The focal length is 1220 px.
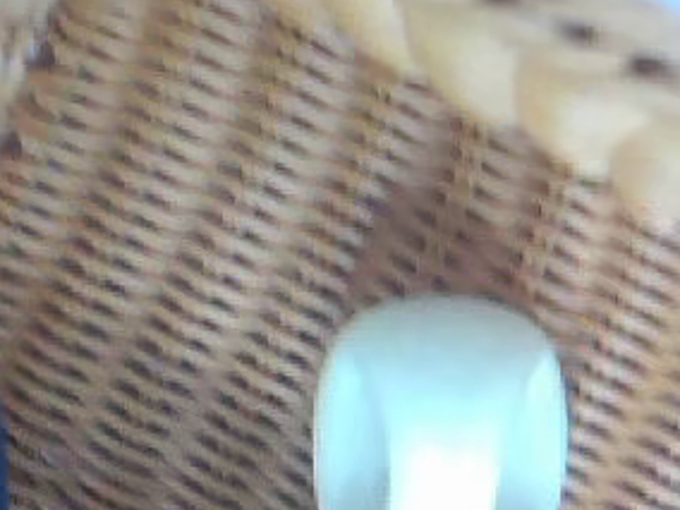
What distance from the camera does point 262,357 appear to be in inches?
10.43

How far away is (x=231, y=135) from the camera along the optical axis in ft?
0.838

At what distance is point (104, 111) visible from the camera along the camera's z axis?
259 millimetres

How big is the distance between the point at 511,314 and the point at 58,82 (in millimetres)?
106

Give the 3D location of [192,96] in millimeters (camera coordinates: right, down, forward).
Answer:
(-31, -33, 254)

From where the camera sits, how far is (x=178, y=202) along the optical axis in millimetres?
261

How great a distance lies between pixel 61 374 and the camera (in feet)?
0.900

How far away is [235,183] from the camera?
25.8 centimetres

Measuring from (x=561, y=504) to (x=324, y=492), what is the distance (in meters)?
0.055

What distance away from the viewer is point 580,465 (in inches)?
10.14

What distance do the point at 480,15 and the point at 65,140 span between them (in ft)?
0.389

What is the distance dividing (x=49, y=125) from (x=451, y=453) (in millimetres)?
112

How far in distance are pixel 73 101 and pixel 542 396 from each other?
0.115 m

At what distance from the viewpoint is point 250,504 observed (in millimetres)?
273

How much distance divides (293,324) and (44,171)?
62 millimetres

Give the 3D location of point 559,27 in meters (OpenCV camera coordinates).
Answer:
(0.031, -0.032, 0.169)

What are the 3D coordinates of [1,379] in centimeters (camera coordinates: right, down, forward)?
(-7.4, 2.7, 27.7)

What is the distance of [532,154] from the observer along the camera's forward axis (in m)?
0.246
